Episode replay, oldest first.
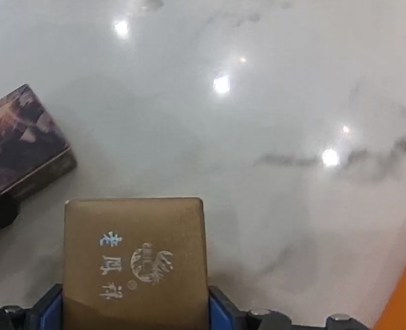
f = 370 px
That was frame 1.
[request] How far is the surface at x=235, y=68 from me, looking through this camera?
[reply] 24.6 cm
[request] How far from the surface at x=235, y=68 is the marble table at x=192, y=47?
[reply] 3.3 cm
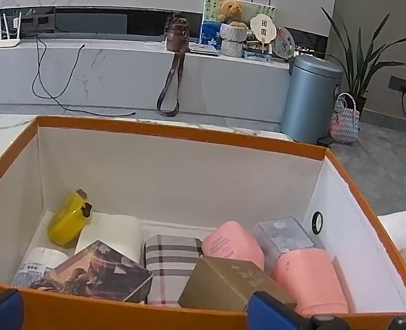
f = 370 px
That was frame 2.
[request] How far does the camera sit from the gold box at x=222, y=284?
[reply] 23.6 cm
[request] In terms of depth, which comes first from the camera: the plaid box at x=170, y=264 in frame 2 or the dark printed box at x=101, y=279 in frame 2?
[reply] the dark printed box
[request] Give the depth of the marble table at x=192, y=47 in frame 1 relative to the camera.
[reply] 25.1 cm
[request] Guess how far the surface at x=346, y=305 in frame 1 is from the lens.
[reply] 18.5 cm
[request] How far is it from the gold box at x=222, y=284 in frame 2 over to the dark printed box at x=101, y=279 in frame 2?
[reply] 8.4 cm
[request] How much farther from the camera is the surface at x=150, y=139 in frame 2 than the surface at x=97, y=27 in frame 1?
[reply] 9.2 cm
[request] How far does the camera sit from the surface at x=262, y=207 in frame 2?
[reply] 38.6 cm
